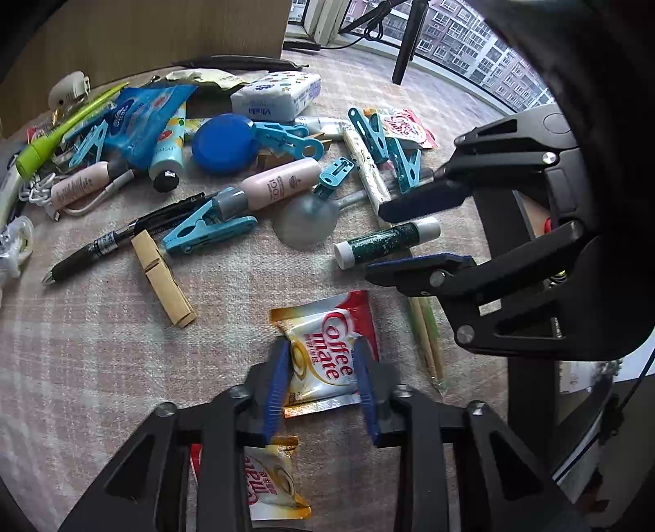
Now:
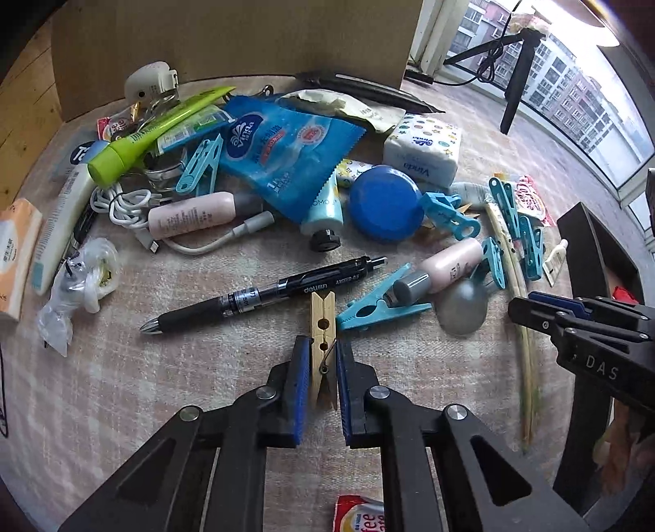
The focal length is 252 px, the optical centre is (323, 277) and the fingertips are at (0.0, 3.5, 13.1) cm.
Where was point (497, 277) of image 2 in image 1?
[331, 184]
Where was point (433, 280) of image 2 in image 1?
[250, 195]
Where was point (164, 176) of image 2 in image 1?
[65, 159]
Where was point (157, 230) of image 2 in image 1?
[56, 200]
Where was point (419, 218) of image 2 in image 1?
[255, 147]
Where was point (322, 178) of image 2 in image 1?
[160, 131]
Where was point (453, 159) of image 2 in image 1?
[288, 93]
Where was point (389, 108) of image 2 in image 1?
[255, 72]
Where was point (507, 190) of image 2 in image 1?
[373, 118]
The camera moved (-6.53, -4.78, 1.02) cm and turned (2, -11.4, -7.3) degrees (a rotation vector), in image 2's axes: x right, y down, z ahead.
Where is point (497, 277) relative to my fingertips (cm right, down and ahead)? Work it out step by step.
Match in image 1: (331, 184)
Lens distortion: too large to triangulate
Estimated depth ≈ 12.6 cm
Right of the camera ≈ 10.5 cm
Down from the camera ≈ 0.0 cm
From the fingertips = (right, down, depth) - fingertips = (10.5, 0.0, 12.6) - (0.0, 3.5, 13.1) = (10.5, -3.5, -0.5) cm
Would closing now pinch that exact spot? no
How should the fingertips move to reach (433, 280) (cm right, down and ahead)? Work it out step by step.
Match in image 1: (250, 195)
Lens distortion: too large to triangulate
Estimated depth ≈ 12.6 cm
Right of the camera ≈ 5.9 cm
Down from the camera ≈ 0.2 cm
From the fingertips = (right, down, depth) - fingertips = (5.9, 0.2, 12.6) - (0.0, 3.5, 13.1) = (5.9, -3.3, -0.5) cm
Would closing now pinch that exact spot? no
